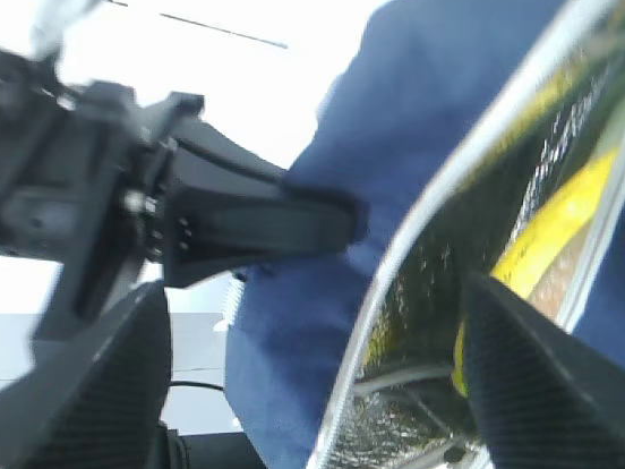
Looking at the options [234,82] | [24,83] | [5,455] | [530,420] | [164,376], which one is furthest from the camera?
[234,82]

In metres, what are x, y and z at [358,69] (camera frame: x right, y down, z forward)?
(0.015, -0.056, 0.184)

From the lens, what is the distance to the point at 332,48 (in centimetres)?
62.2

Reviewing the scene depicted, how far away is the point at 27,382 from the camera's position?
0.082 metres

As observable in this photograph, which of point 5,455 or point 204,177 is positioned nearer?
point 5,455

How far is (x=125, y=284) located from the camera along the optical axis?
7.75 inches

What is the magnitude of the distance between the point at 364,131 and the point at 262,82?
0.612m

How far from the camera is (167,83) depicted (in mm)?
724

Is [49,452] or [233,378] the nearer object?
[49,452]

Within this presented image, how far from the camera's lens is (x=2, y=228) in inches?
7.74

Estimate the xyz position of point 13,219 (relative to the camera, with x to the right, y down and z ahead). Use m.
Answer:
(-0.103, -0.005, 0.195)

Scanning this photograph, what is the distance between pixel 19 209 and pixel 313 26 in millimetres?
548

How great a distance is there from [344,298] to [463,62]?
0.108 meters

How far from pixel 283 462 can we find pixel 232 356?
0.051 metres

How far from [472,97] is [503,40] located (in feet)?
0.065

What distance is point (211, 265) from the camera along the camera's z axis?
21.9 cm

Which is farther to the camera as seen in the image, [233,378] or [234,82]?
[234,82]

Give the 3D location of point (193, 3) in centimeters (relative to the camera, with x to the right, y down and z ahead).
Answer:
(-15.0, -29.0, 68.8)

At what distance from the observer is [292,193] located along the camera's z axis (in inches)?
8.56

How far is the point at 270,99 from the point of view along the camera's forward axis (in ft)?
2.521

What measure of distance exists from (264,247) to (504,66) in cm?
11.0

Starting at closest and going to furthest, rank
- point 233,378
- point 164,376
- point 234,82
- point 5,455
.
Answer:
point 5,455 < point 164,376 < point 233,378 < point 234,82

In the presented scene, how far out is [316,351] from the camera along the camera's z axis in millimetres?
238
